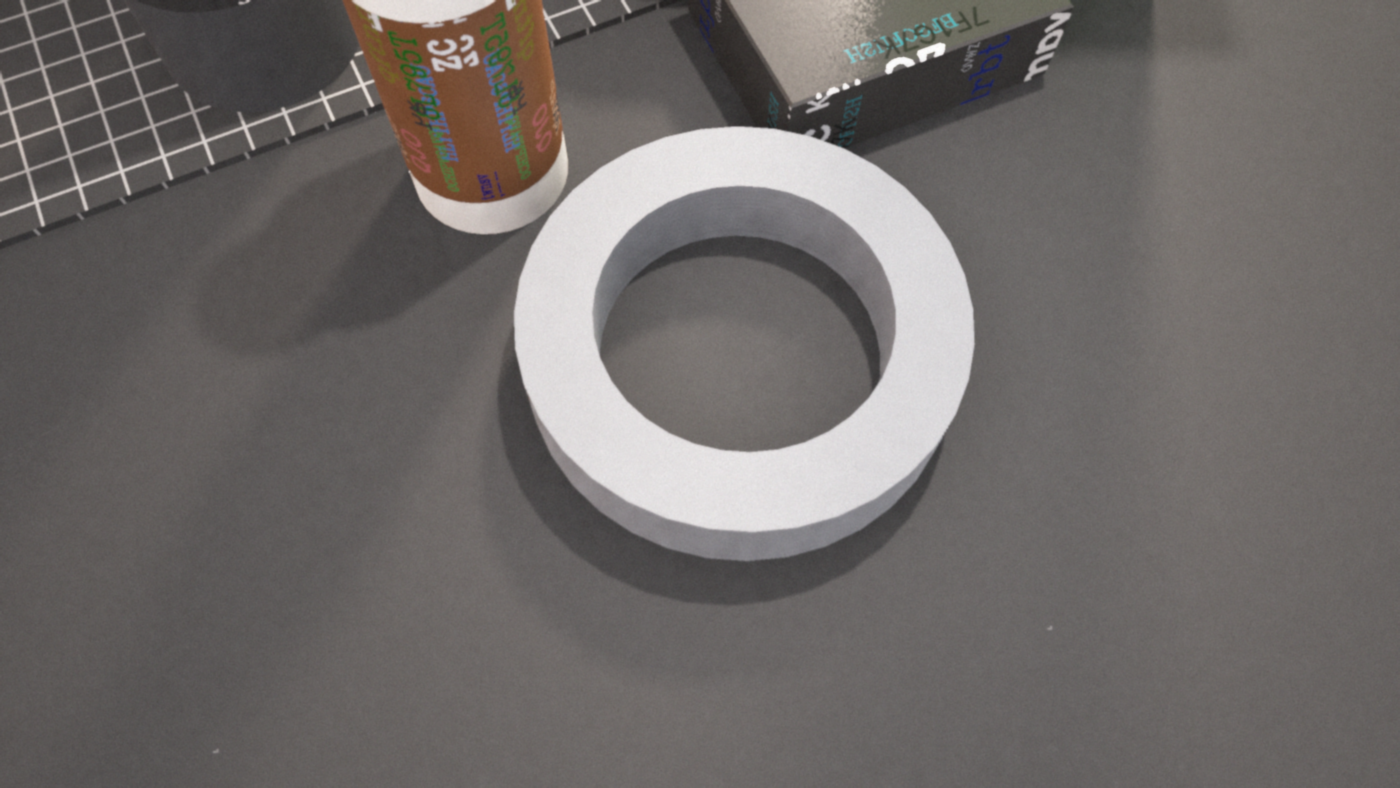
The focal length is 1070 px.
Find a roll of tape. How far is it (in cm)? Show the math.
Pixel: (775, 206)
Endpoints: (528, 396), (966, 287)
Apparent span = √((966 - 528)² + (396 - 287)²) = 451 px
Actual span ≈ 11.3 cm
Distance from the camera = focal length · actual span / apparent span = 1070 · 11.3 / 451 = 26.8 cm
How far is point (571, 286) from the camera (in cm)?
26.9
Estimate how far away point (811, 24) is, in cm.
29.9
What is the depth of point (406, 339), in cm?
28.9
